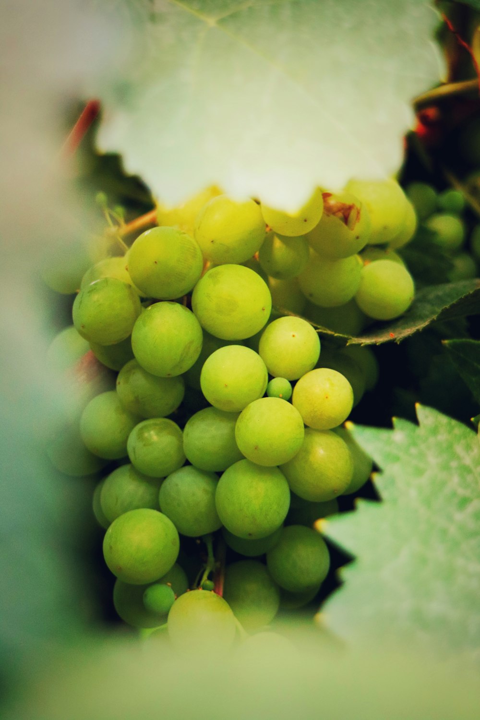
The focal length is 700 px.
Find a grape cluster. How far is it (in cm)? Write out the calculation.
Position in the image: (227, 397)
Edge pixels: (159, 630), (317, 191)
Size in pixels = sqrt((317 - 159)^2 + (630 - 191)^2) = 467 px
True size: about 9.8 cm
Depth = focal length * true size / size in pixels = 700 * 9.8 / 467 = 14.7 cm
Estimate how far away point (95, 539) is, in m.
0.164
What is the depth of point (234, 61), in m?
0.134
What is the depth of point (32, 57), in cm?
14.6
